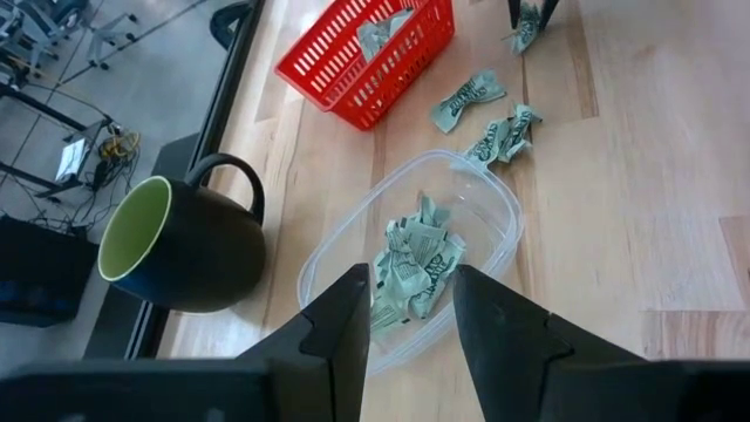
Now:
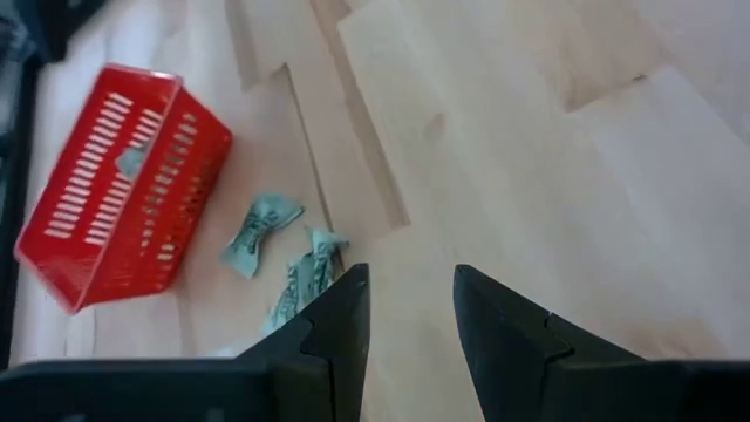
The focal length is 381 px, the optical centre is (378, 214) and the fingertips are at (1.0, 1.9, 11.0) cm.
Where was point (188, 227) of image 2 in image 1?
[395, 94]
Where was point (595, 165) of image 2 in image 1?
out of view
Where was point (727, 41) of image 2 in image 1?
out of view
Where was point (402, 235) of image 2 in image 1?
[589, 124]
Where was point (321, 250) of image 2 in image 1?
[525, 115]
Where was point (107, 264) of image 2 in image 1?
[354, 89]
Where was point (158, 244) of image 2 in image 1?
[376, 97]
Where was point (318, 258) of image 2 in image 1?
[522, 119]
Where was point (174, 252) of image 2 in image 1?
[380, 107]
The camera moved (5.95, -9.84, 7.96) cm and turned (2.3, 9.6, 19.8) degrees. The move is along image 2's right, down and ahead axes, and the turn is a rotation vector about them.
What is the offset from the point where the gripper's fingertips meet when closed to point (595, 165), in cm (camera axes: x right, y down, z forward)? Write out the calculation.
Match in image 1: out of view, so can't triangulate
Estimated depth ~ 16.0 cm
Right of the camera = (x - centre x) * depth / focal length = (595 - 378) * 16.0 / 381 = 9.1 cm
Down from the camera = (y - centre y) * depth / focal length = (165 - 214) * 16.0 / 381 = -2.1 cm
From the fingertips = (right, down, depth) - fingertips = (9.1, -2.1, 16.0) - (1.0, 1.9, 11.0) = (8.1, -4.0, 5.0) cm
Between the fingers? no
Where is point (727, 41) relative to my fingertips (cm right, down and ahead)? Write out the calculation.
Match in image 1: out of view, so can't triangulate
Estimated depth ~ 15.0 cm
Right of the camera ~ 13.9 cm
Down from the camera ~ -6.9 cm
From the fingertips = (right, down, depth) - fingertips = (13.9, -6.9, 15.0) - (1.0, 1.9, 11.0) = (12.9, -8.8, 4.0) cm
Between the fingers? no
